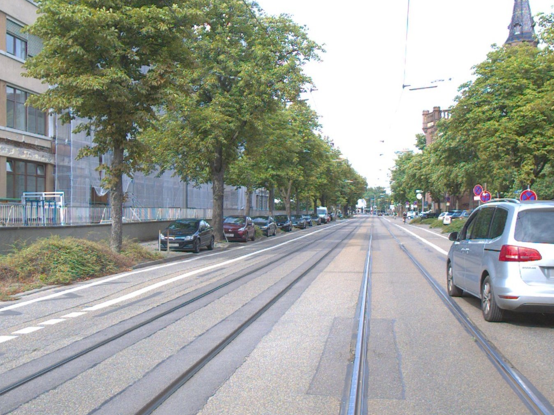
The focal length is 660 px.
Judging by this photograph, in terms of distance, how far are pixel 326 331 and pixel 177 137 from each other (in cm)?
2282

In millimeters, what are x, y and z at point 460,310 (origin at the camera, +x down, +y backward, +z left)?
(1582, -10825, -2932)

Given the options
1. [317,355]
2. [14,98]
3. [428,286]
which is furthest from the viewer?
[14,98]

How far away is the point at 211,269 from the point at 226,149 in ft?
54.1

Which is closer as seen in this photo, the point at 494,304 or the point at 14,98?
the point at 494,304

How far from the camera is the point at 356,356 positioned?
284 inches

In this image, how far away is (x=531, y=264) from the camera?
8.58m

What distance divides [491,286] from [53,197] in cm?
3200

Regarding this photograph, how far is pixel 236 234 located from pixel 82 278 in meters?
21.6

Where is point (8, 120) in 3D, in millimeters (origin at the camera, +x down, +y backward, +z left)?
(-5210, -41036, 16901)

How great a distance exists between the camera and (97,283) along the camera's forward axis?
15.5 metres

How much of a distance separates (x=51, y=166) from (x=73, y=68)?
2694cm

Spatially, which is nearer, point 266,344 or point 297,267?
point 266,344

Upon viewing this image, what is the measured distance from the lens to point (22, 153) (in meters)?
40.1

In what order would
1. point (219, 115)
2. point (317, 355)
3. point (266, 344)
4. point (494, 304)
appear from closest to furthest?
point (317, 355) → point (266, 344) → point (494, 304) → point (219, 115)

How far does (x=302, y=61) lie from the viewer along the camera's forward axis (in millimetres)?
32957

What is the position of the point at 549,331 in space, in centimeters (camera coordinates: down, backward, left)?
(153, -877, -351)

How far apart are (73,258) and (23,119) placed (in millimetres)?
27398

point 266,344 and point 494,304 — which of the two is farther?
point 494,304

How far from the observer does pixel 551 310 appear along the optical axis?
8527 mm

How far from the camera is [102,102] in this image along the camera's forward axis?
19.8 metres

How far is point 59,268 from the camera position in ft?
51.8

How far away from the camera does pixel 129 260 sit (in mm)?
20329
